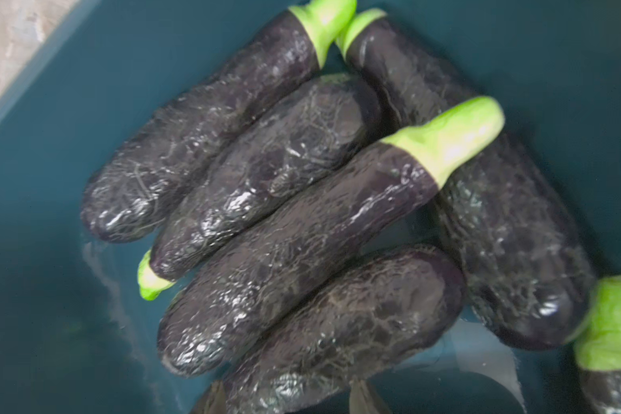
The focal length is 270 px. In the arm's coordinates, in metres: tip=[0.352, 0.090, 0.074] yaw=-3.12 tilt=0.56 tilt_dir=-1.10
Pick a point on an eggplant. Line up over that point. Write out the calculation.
Eggplant: at (279, 260)
Where the gripper would land: (295, 378)
Gap right in the image ≈ -0.006 m
Gap up in the image ≈ 0.042 m
Image right, in the arm's axes = (cos(yaw), sin(yaw)) = (cos(-3.12), sin(-3.12)) = (-1.000, -0.022)
Image up, in the arm's axes = (-sin(yaw), cos(yaw)) = (0.022, -1.000)
Move = gap right × image right + gap up × image up = -0.006 × (-1.000, -0.022) + 0.042 × (0.022, -1.000) = (0.007, -0.042) m
Goal = tip + move = (0.352, 0.090) + (0.007, -0.042) = (0.359, 0.048) m
Distance to move = √(0.007² + (-0.042)²) = 0.043 m
Already lined up (within 0.02 m)? 0.043 ≥ 0.02, so no
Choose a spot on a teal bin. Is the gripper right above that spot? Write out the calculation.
Teal bin: at (572, 51)
Where the gripper would land: (295, 378)
Gap right in the image ≈ 0.085 m
Gap up in the image ≈ 0.101 m
Image right, in the arm's axes = (cos(yaw), sin(yaw)) = (cos(-3.12), sin(-3.12)) = (-1.000, -0.022)
Image up, in the arm's axes = (-sin(yaw), cos(yaw)) = (0.022, -1.000)
Move = gap right × image right + gap up × image up = 0.085 × (-1.000, -0.022) + 0.101 × (0.022, -1.000) = (-0.083, -0.103) m
Goal = tip + move = (0.352, 0.090) + (-0.083, -0.103) = (0.269, -0.013) m
Distance to move = √((-0.083)² + (-0.103)²) = 0.132 m
Lined up (within 0.02 m)? 0.132 ≥ 0.02, so no
